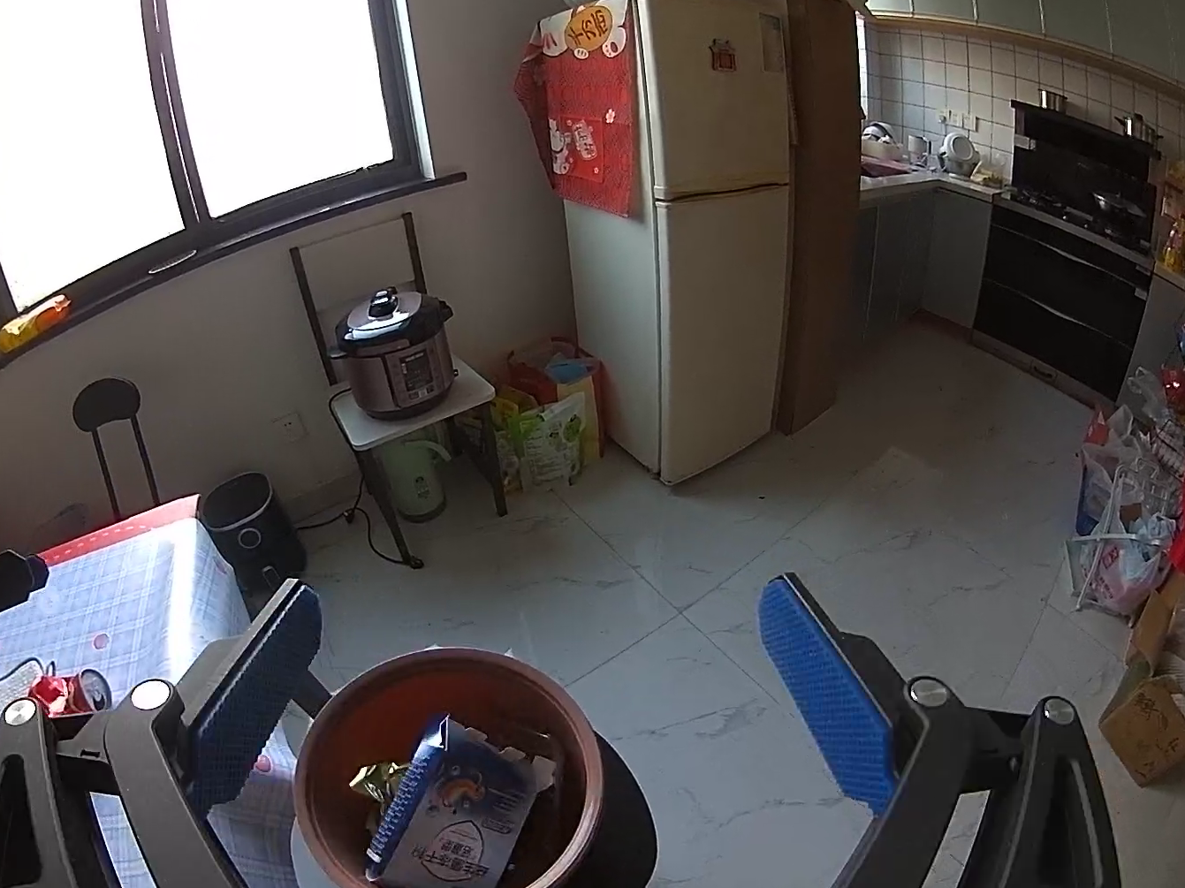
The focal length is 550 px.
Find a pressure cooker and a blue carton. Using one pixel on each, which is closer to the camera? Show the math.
Pressure cooker: pixel (395, 354), depth ~ 123.0 cm
Blue carton: pixel (452, 827), depth ~ 37.0 cm
Comparison: 37.0 < 123.0
Closer: blue carton
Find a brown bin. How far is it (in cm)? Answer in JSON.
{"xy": [329, 792], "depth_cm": 38.1}
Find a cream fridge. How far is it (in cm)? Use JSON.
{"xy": [682, 235], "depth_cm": 121.2}
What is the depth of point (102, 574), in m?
0.55
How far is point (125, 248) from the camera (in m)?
1.19
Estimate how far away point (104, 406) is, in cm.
105.9
